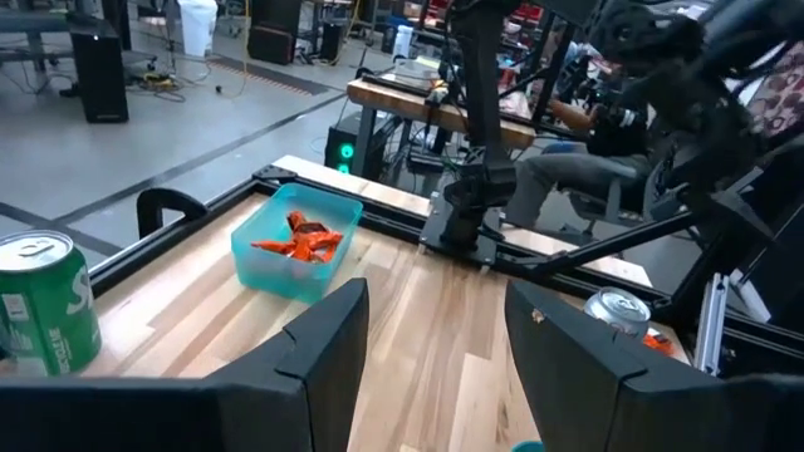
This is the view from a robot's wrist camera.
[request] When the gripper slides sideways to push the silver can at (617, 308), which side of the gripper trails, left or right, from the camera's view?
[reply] left
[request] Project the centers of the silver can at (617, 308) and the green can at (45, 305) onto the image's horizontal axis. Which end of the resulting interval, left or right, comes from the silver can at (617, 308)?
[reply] right
